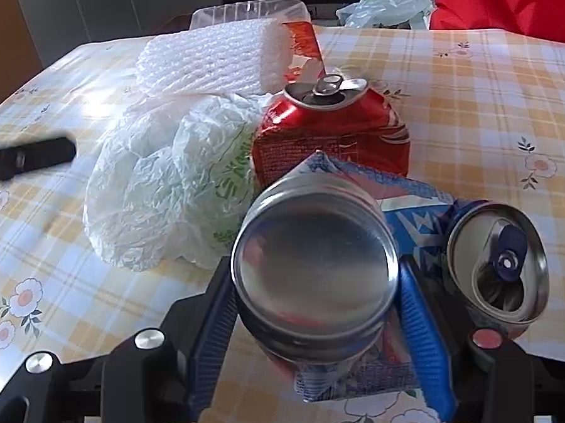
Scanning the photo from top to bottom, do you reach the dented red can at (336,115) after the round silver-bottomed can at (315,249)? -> no
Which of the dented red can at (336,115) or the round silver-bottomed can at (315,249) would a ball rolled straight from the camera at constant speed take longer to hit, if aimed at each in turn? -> the dented red can
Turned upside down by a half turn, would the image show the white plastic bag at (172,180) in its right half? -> yes
